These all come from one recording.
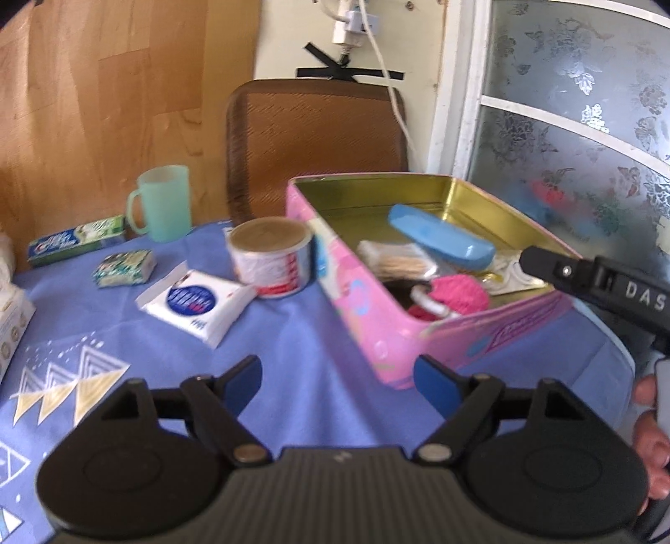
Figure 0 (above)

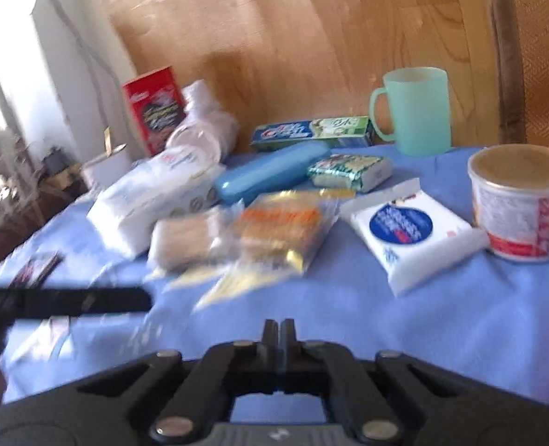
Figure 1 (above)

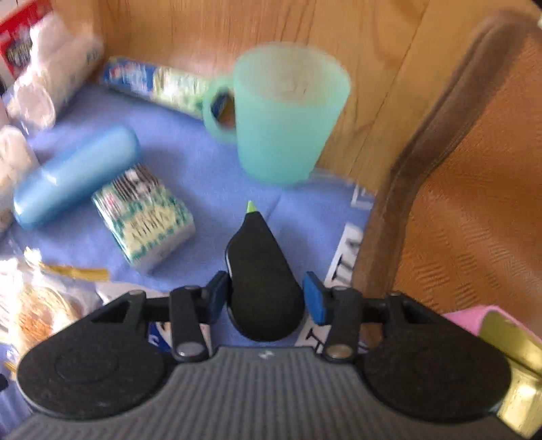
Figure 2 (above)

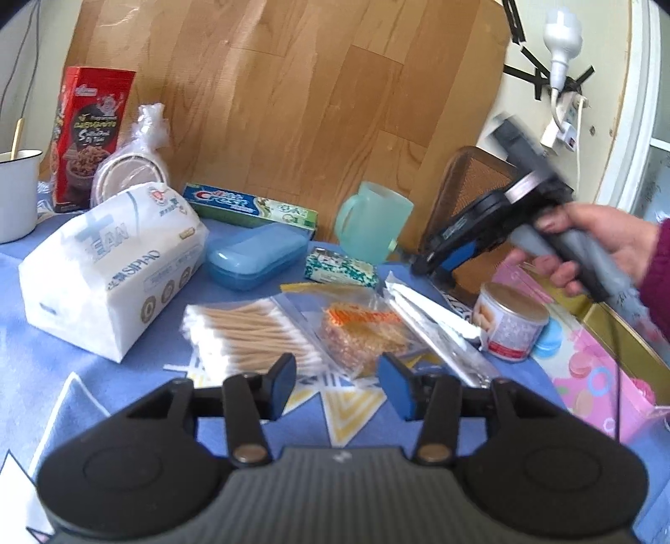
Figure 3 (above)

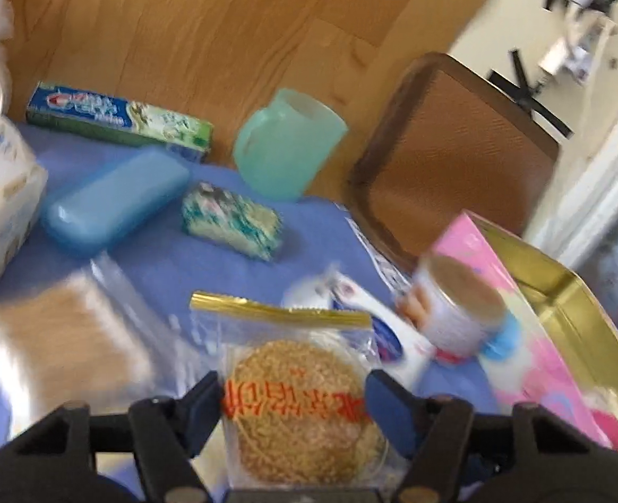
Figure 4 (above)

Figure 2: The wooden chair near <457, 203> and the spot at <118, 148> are 30.5 cm apart.
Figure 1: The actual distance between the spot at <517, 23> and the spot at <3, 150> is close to 114.1 cm.
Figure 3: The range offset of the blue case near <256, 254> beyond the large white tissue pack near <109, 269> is 12.4 cm.
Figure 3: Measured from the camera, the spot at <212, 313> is 17.5 cm away.
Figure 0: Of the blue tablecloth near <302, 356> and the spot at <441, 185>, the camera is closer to the blue tablecloth near <302, 356>.
